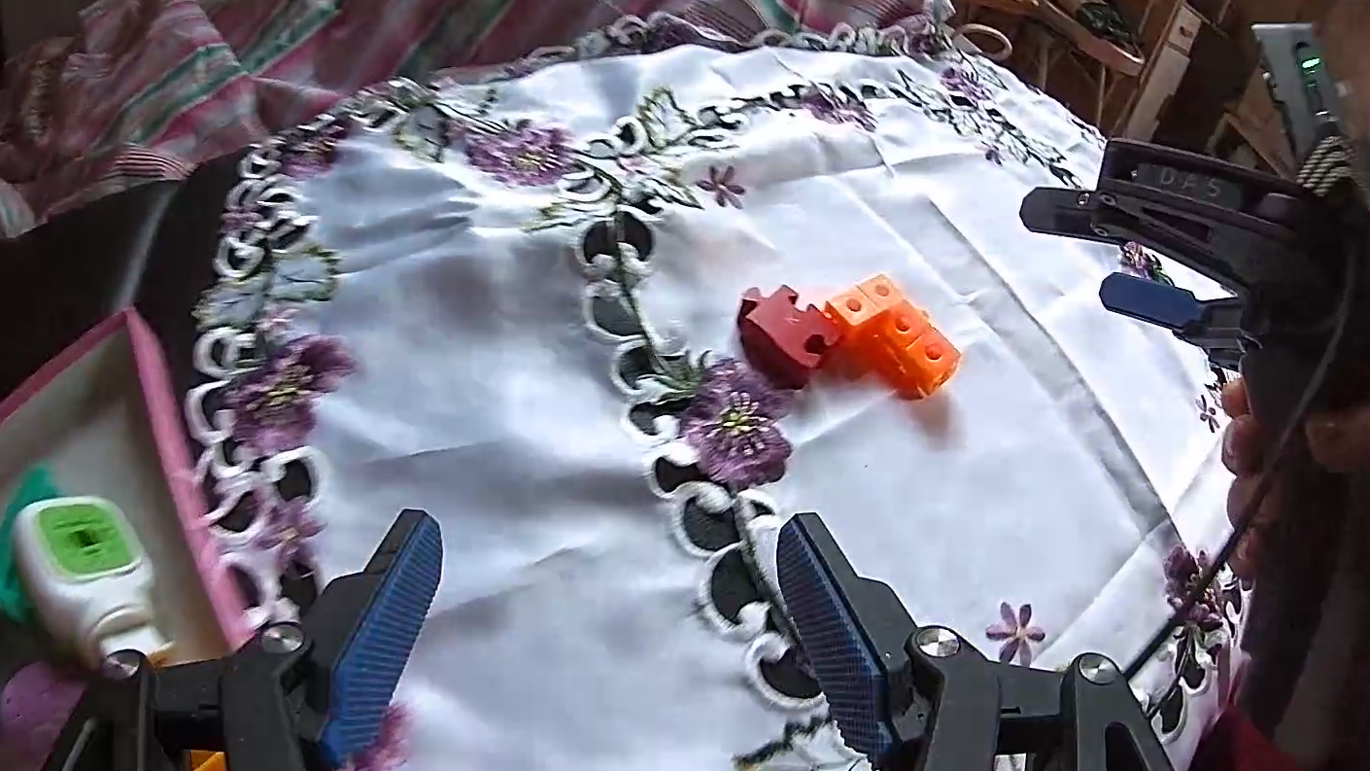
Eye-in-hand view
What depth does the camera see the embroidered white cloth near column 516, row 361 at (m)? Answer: 0.245m.
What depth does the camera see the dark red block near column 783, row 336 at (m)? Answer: 0.248m.
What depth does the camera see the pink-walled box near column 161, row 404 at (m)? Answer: 0.195m.
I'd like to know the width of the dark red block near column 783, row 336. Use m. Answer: 0.043m.
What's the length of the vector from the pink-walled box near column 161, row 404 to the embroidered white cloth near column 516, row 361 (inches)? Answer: 6.1in.
